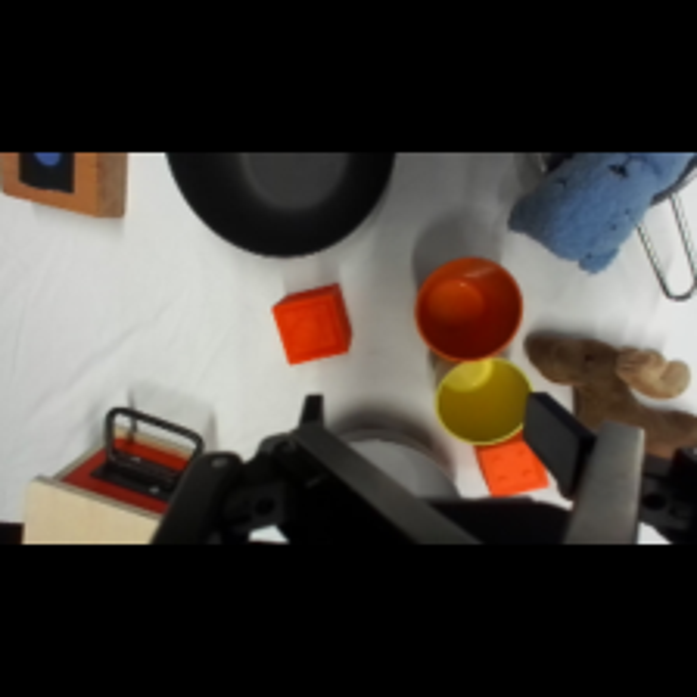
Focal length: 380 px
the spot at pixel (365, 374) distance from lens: 40.0 centimeters.
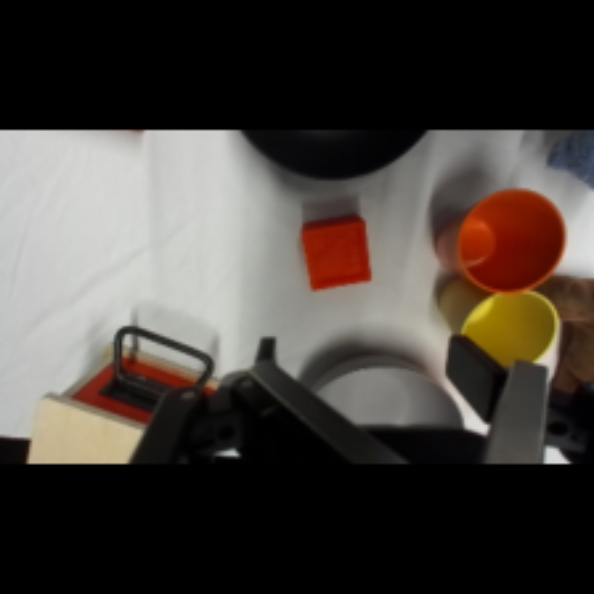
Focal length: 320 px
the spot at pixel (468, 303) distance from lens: 28.3 centimeters.
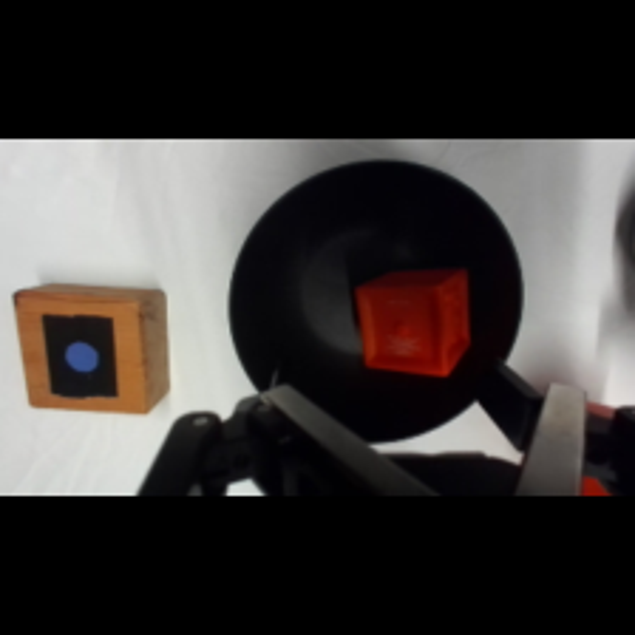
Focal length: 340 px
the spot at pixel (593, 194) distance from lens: 24.9 centimeters.
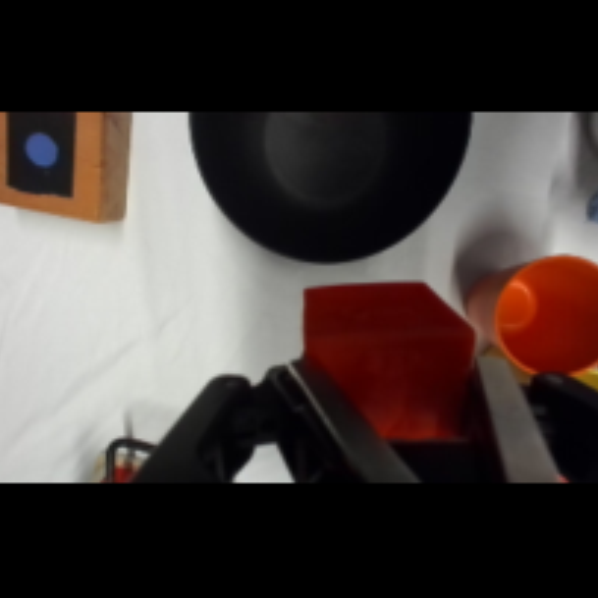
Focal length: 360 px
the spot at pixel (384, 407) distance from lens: 11.4 centimeters.
